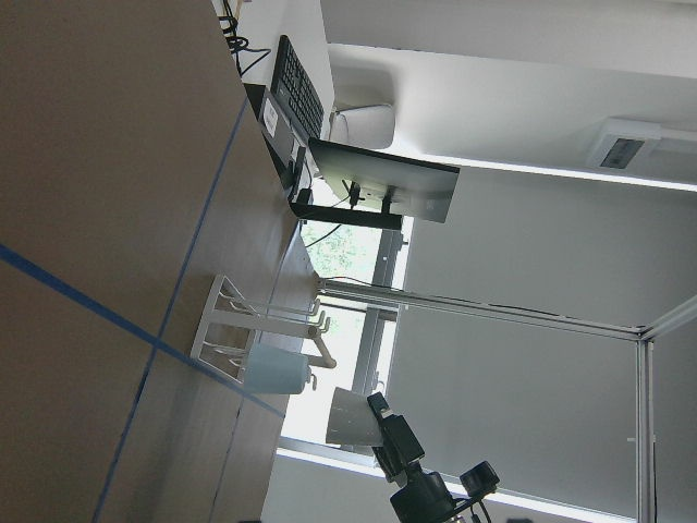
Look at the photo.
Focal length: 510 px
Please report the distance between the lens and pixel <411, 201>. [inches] 49.9
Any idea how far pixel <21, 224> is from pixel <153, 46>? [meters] 0.241
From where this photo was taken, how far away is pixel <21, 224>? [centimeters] 39.5
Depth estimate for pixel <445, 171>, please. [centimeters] 100.9
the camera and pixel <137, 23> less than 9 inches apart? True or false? false
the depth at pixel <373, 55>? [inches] 91.2
